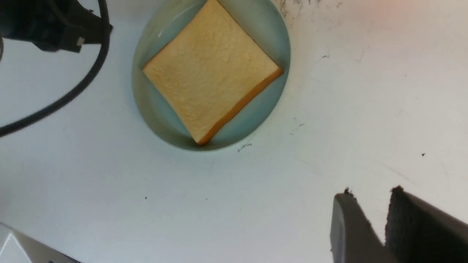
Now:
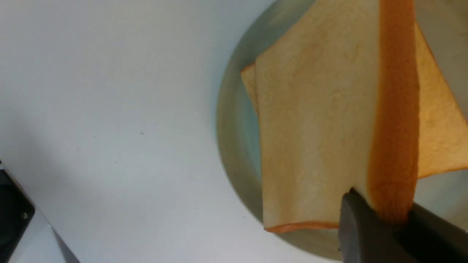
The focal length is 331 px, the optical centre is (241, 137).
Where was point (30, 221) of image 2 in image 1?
out of view
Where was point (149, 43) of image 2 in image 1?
[54, 73]
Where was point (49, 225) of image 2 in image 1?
[7, 230]
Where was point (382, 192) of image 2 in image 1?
on the gripper
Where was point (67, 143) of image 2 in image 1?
[9, 163]
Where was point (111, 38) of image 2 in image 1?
[28, 80]
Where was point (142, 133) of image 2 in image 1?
[61, 131]
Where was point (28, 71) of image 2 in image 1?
out of view
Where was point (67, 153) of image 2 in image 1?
[10, 170]
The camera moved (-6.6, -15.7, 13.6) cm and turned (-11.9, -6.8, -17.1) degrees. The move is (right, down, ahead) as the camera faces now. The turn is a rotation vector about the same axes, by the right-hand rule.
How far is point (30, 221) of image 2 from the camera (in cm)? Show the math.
In image 1: out of view, so can't triangulate
Depth by eye ≈ 37.1 cm
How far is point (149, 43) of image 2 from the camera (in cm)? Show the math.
In image 1: (54, 73)
Lens distortion: small
Corrected for the turn = (54, 73) rotated by (11.9, 6.8, 17.1) degrees = (127, -45)
Parallax in y = -45 - 43 = -88 px
Pixels from centre = -45 - 137 = -182 px
Depth = (focal length · move down - pixels from centre · move ahead) / parallax = (331 · (-15.7) - (-182) · 13.6) / (-88) = (-5196.7 - (-2475.2)) / (-88) = -2721.5 / (-88) = 30.9 cm
